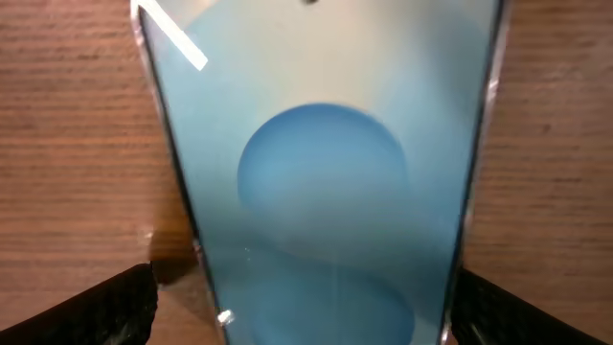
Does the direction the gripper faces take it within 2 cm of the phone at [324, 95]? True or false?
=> false
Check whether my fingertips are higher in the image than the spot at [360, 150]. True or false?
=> false
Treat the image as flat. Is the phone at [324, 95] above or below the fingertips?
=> above
